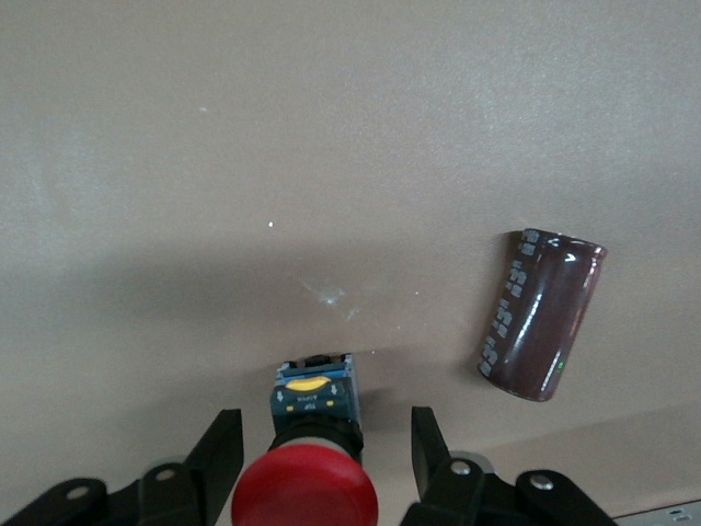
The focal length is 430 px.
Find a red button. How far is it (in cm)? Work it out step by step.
Position in the image: (298, 484)
Edge pixels: (238, 485), (371, 485)
Apparent span = 371 - 238 = 133 px
Physical span: about 3.4 cm
Distance from the camera = focal length * physical span / apparent span = 430 * 3.4 / 133 = 11.0 cm
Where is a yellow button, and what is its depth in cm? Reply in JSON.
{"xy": [308, 384], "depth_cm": 14.3}
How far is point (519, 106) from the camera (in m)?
0.166
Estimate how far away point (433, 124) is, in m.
0.166
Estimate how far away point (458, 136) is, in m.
0.167
